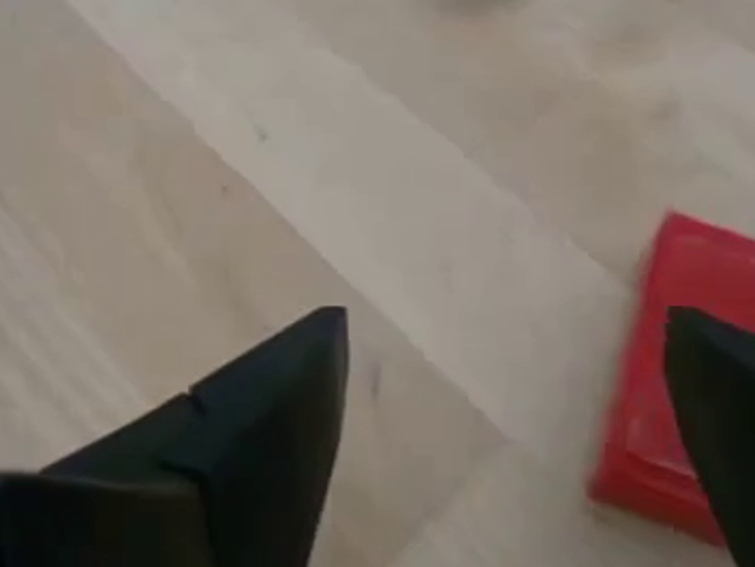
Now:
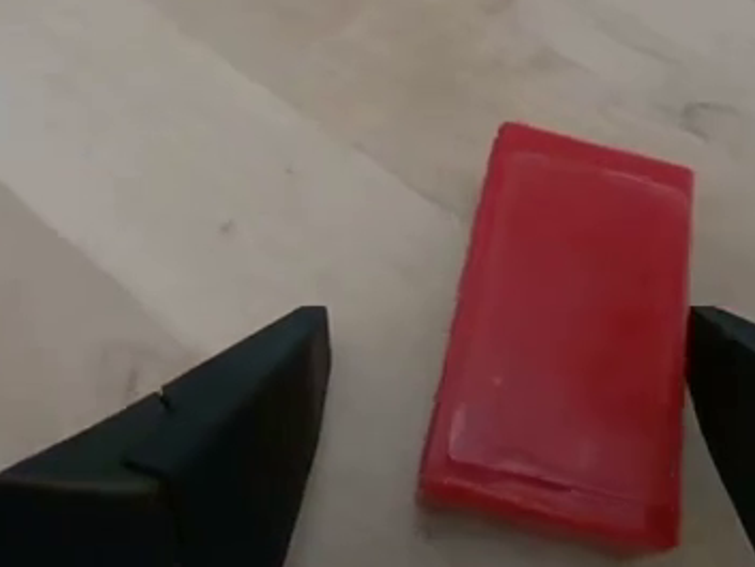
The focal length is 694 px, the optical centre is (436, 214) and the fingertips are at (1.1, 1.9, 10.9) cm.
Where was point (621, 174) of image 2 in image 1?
out of view
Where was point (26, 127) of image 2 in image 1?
[303, 179]
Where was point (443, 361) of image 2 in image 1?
[614, 387]
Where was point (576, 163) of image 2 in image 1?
[726, 248]
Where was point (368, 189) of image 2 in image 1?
[558, 255]
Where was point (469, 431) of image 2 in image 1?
[641, 436]
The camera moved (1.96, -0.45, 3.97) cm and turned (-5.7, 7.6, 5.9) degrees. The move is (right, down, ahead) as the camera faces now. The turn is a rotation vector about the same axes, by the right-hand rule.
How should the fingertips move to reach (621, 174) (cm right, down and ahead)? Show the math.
Match in image 1: out of view, so can't triangulate
Depth by eye ≈ 11.7 cm
Right of the camera = (x - centre x) * depth / focal length = (621 - 436) * 11.7 / 694 = 3.1 cm
Down from the camera = (y - centre y) * depth / focal length = (174 - 214) * 11.7 / 694 = -0.7 cm
From the fingertips = (right, down, depth) - fingertips = (3.1, -0.7, 11.7) - (1.1, 1.9, 10.9) = (2.0, -2.6, 0.8) cm
Is that point where the fingertips would close? no
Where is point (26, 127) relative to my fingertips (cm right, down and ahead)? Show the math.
Match in image 1: (303, 179)
Lens distortion: small
Corrected for the turn = (303, 179) rotated by (5.7, -7.6, -5.9) degrees = (196, 126)
Shift in x = 196 - 26 = 170 px
Pixels from centre = 196 - 436 = -240 px
Depth = (focal length * move right - pixels from centre * move ahead) / shift = (694 * 1.96 - (-240) * 3.97) / 170 = (1360.24 - (-952.8)) / 170 = 2313.04 / 170 = 13.6 cm
Right of the camera = (x - centre x) * depth / focal length = (26 - 436) * 13.6 / 694 = -8.0 cm
Down from the camera = (y - centre y) * depth / focal length = (127 - 214) * 13.6 / 694 = -1.7 cm
From the fingertips = (right, down, depth) - fingertips = (-8.0, -1.7, 13.6) - (1.1, 1.9, 10.9) = (-9.1, -3.6, 2.7) cm
Is that point where the fingertips would close? no
